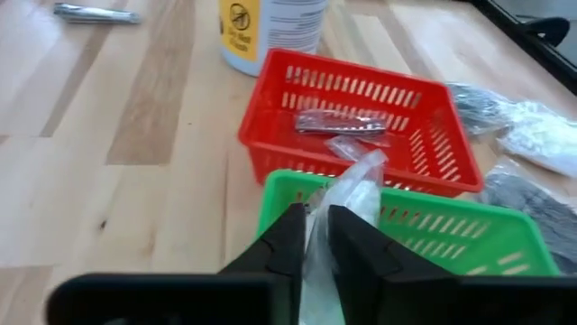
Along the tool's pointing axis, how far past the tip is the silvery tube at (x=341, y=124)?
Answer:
6.4 inches in the pointing direction.
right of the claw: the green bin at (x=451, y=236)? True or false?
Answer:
true
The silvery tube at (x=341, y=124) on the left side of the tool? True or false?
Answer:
false
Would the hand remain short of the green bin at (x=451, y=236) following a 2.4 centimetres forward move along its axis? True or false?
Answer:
true
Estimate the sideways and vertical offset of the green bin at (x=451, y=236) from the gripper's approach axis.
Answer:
Move 3.6 inches right and 2.0 inches down.
